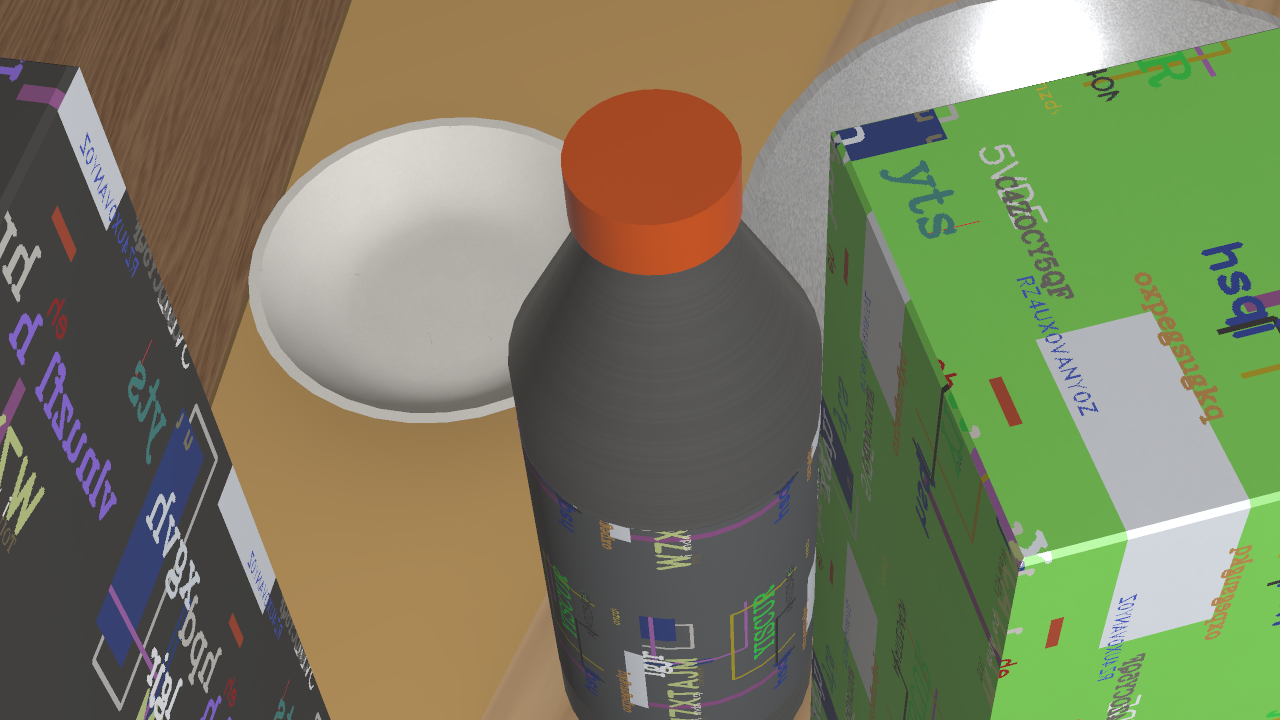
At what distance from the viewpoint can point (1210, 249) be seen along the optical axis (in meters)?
0.277

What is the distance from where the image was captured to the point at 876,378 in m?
0.302

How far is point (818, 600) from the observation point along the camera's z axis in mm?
398

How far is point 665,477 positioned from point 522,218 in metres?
0.208

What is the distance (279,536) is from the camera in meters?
0.513

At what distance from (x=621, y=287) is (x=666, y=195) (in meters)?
0.022

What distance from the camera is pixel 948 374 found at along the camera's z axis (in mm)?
267

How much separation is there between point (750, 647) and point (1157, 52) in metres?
0.221

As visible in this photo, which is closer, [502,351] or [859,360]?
[859,360]

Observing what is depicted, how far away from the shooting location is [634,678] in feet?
1.419

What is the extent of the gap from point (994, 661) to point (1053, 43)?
0.313 meters

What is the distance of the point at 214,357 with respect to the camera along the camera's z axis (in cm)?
135.9

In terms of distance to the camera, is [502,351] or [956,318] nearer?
[956,318]

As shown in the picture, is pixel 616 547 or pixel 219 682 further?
pixel 616 547

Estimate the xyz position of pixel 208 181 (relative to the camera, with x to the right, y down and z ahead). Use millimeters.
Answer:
(-303, -125, 1450)

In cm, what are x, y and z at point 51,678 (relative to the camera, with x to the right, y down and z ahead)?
(-6.6, 3.5, 23.0)

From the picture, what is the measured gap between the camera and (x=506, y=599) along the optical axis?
1.637ft
